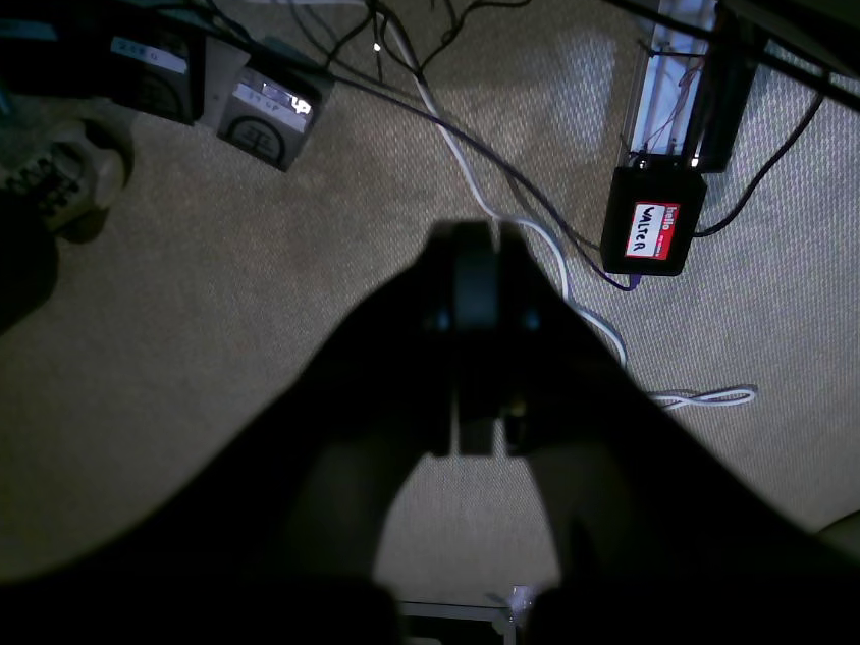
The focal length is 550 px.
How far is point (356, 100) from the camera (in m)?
0.691
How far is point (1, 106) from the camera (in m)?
0.660
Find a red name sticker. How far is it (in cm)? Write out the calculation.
Pixel: (653, 232)
Edge pixels: (646, 257), (657, 204)
Apparent size = √((657 - 646)² + (257 - 204)²) = 54 px
Physical size ≈ 7.2 cm
Distance = focal length × physical size / apparent size = 550 × 7.2 / 54 = 73.3 cm
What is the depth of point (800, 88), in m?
0.650
